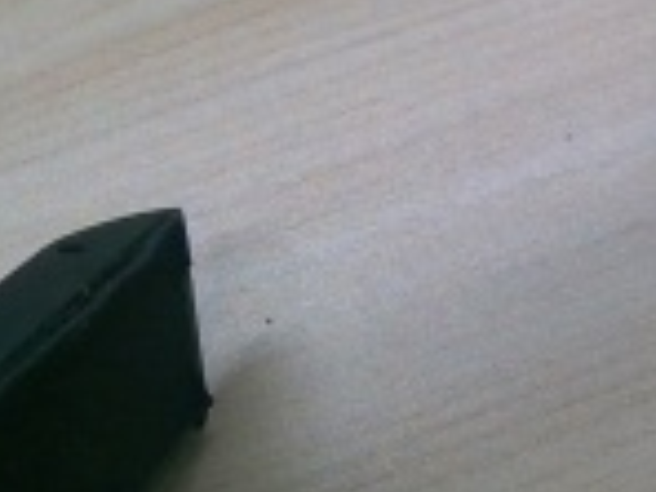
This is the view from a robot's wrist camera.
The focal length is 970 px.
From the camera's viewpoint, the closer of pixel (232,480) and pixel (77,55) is pixel (232,480).
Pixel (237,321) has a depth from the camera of 112 mm.
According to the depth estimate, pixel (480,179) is 113 mm from the camera.
